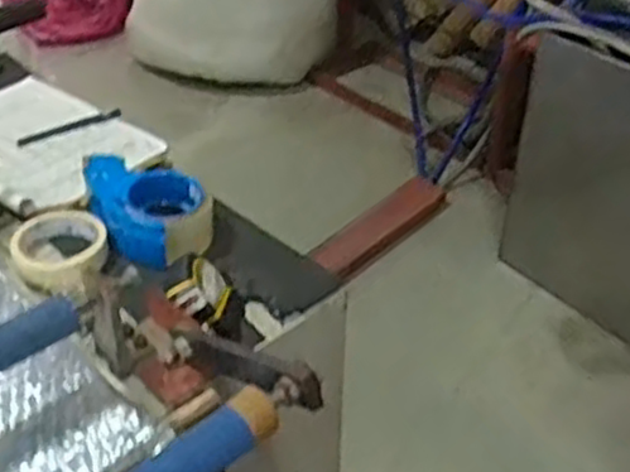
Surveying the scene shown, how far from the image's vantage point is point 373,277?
2124mm

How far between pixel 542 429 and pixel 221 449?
103.6 cm

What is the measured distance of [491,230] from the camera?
2064 millimetres

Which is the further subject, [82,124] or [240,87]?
[240,87]

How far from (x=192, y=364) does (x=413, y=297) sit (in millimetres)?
1401

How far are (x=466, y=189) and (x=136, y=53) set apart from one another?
116.8cm

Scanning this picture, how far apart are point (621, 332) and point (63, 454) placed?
157.5 cm

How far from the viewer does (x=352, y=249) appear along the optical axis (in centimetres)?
211.5

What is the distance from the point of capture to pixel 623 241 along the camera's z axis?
5.943ft

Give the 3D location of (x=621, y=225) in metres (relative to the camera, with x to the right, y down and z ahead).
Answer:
(0.611, -0.021, 1.783)

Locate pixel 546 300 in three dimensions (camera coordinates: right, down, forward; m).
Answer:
(0.533, 0.150, 2.062)

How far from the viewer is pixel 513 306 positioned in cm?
210.9

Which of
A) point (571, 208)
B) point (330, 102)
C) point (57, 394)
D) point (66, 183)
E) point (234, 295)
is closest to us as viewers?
point (57, 394)

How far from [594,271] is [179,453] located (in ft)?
4.88

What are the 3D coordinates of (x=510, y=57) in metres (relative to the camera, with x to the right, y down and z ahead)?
(0.460, -0.421, 2.099)

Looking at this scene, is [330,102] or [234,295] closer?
[234,295]

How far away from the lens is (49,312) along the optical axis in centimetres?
69.2

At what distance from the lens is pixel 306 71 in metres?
2.77

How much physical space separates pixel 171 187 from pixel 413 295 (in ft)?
4.23

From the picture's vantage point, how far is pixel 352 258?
211.8 centimetres

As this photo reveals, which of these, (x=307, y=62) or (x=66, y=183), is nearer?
(x=66, y=183)

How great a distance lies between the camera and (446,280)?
2.12m

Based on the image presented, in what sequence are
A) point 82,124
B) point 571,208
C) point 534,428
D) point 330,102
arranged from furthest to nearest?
point 330,102 > point 571,208 > point 534,428 > point 82,124
